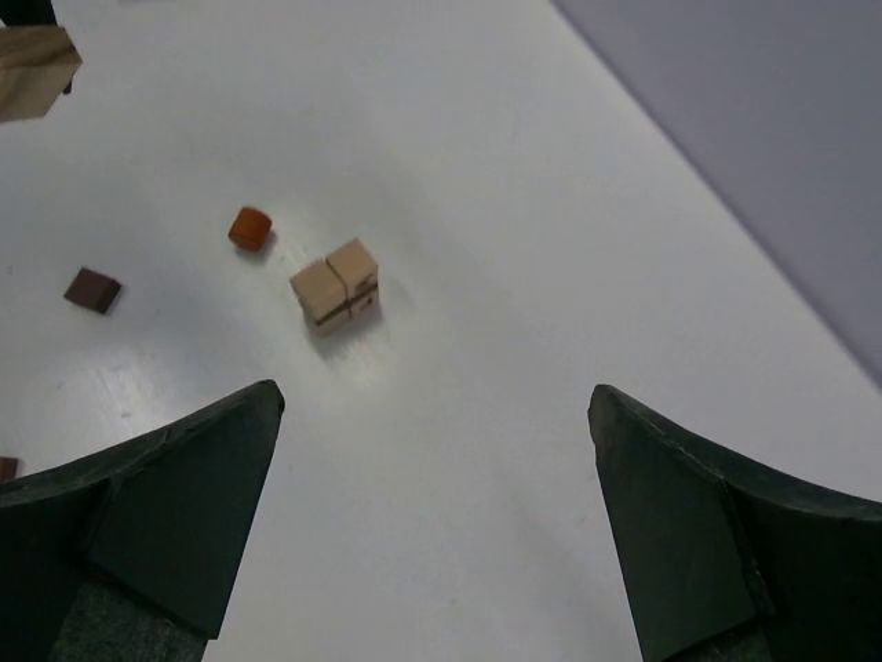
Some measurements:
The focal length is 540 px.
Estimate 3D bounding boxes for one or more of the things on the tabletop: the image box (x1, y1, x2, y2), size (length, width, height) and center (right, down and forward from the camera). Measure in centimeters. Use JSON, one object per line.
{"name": "dark brown block", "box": [229, 207, 271, 252], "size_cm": [3.3, 2.8, 2.7], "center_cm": [-16.6, -8.5, 47.8]}

